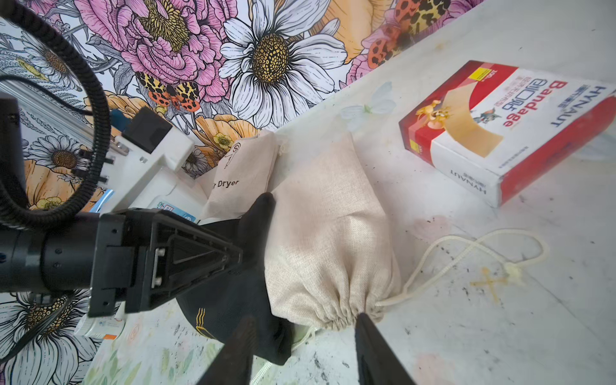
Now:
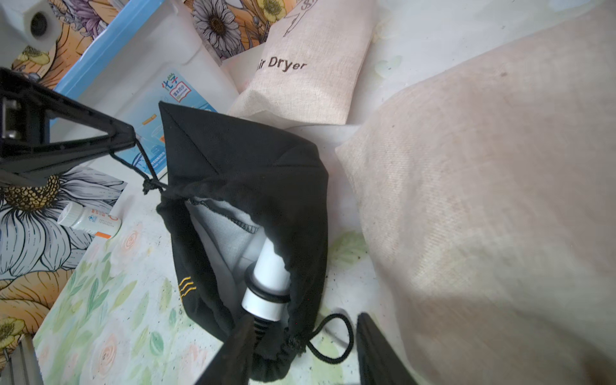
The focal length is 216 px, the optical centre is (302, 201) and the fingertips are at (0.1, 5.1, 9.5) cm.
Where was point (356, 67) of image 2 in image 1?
[266, 175]
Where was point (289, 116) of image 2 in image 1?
[233, 211]
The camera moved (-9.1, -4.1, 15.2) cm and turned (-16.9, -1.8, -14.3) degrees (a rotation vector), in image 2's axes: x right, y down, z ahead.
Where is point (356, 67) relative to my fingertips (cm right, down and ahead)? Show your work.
Same point in image 1: (266, 175)
Lens distortion: small
Corrected for the turn = (266, 175) rotated by (16.9, 1.8, 14.3) degrees = (287, 99)
Disparity in x = 287 - 356 = -69 px
Pixels from centre = 287 - 302 = -15 px
Depth = (focal length * move right - pixels from centre * move ahead) / disparity = (216 * (-9.1) - (-15) * 15.2) / (-69) = (-1965.6 - (-228)) / (-69) = -1737.6 / (-69) = 25.2 cm
Right of the camera ≈ 6.4 cm
Down from the camera ≈ -14.5 cm
From the fingertips = (right, down, depth) - fingertips = (6.4, -14.5, 25.2) - (0.1, 5.1, 9.5) = (6.3, -19.6, 15.7) cm
Would closing now pinch that exact spot? no
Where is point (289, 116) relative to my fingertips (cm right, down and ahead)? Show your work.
Same point in image 1: (233, 211)
Lens distortion: small
Corrected for the turn = (233, 211) rotated by (16.9, 1.8, 14.3) degrees = (245, 130)
Disparity in x = 245 - 289 = -44 px
Pixels from centre = 245 - 302 = -57 px
Depth = (focal length * move right - pixels from centre * move ahead) / disparity = (216 * (-9.1) - (-57) * 15.2) / (-44) = (-1965.6 - (-866.4)) / (-44) = -1099.2 / (-44) = 25.0 cm
Right of the camera ≈ -1.4 cm
Down from the camera ≈ -9.1 cm
From the fingertips = (right, down, depth) - fingertips = (-1.4, -9.1, 25.0) - (0.1, 5.1, 9.5) = (-1.5, -14.2, 15.5) cm
Would closing now pinch that exact spot? no
